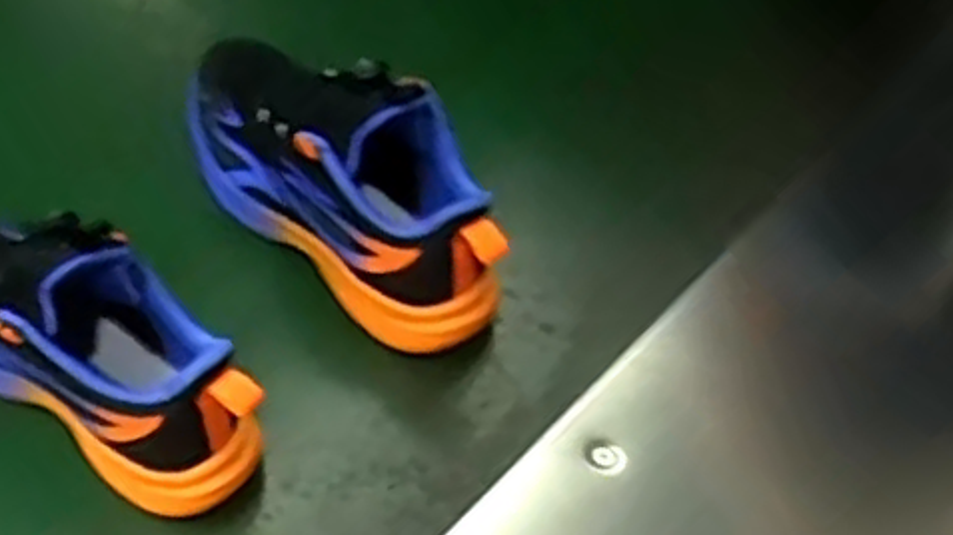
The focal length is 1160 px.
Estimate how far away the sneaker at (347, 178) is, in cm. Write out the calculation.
Edges: (199, 59), (495, 318)
True size across the view ≈ 23.8 cm
Size in pixels = √((495 − 199)² + (318 − 59)²) = 393 px
Distance from the camera = focal length × true size / size in pixels = 1160 × 23.8 / 393 = 70.2 cm
